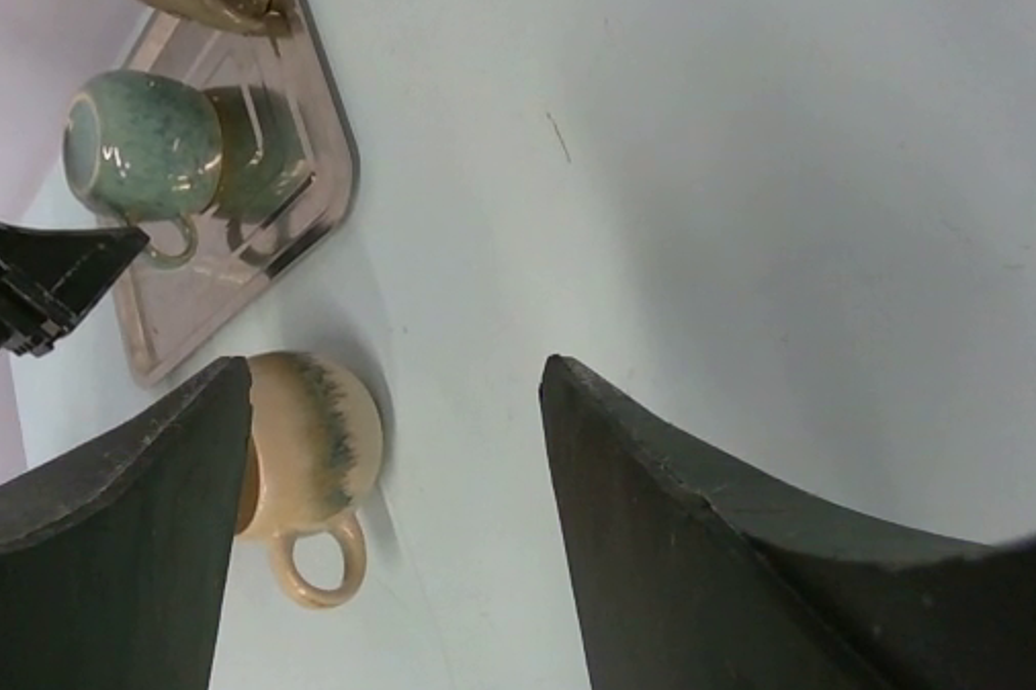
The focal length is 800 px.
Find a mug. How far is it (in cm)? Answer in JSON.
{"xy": [318, 433], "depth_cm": 40.6}
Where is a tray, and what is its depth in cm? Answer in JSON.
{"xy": [273, 91], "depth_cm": 52.2}
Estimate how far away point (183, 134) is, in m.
0.535
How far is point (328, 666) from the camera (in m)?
0.506
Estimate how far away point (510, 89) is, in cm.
37.3
